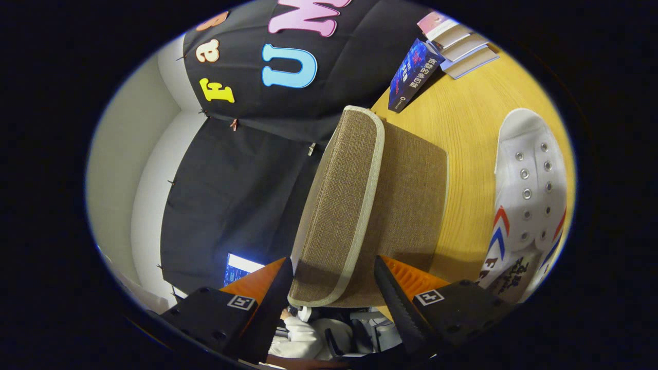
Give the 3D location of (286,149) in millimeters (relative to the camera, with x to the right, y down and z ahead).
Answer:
(-369, -382, 1258)

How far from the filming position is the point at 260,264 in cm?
92.9

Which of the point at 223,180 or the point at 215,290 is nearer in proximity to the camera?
the point at 215,290

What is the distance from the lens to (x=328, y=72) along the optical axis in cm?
63.2

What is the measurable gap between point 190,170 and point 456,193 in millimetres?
1618

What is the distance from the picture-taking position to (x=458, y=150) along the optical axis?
7.77 inches

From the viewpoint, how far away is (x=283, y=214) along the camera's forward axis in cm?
112.1

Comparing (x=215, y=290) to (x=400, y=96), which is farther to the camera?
(x=400, y=96)

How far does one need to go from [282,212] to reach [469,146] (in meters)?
1.122

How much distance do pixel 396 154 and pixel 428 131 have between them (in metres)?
0.183

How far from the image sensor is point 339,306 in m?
0.143

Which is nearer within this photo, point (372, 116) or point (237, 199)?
point (372, 116)

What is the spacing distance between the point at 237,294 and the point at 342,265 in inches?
3.92

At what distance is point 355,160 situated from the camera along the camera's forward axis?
16.7 cm

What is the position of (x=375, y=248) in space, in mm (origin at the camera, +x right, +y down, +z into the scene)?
(43, 68, 163)

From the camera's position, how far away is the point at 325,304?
0.133 metres

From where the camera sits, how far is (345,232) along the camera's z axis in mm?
150
